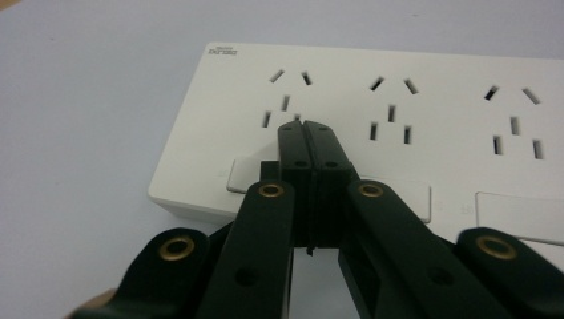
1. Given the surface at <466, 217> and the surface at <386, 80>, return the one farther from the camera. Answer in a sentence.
The surface at <386, 80> is farther.
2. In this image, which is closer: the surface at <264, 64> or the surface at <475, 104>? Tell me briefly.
Should be the surface at <475, 104>.
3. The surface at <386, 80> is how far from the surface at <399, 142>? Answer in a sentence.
It comes to 3.2 cm.
